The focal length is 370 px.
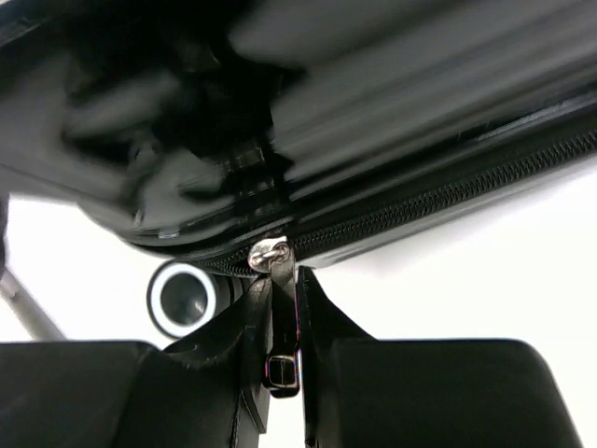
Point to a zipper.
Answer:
(448, 198)

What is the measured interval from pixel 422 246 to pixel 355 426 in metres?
0.223

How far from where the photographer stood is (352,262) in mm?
250

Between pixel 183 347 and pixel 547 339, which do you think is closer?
pixel 183 347

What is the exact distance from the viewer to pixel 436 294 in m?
0.229

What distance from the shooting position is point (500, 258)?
221 millimetres

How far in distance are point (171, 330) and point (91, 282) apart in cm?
9.2

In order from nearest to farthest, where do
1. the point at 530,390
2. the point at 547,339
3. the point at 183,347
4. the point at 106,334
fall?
the point at 530,390 < the point at 183,347 < the point at 547,339 < the point at 106,334

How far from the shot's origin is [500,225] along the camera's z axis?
8.86 inches

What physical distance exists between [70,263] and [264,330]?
29.5 centimetres

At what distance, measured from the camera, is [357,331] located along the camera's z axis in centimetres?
8.2

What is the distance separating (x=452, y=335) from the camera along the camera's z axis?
22.1cm

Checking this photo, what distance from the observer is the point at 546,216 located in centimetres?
21.8

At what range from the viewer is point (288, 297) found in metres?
0.119

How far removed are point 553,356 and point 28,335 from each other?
401 mm

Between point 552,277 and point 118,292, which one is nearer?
point 552,277

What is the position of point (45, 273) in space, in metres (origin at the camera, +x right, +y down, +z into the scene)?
(-0.226, 0.046, 0.331)

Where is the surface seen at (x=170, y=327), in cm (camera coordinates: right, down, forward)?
(-9.5, 7.9, 28.0)
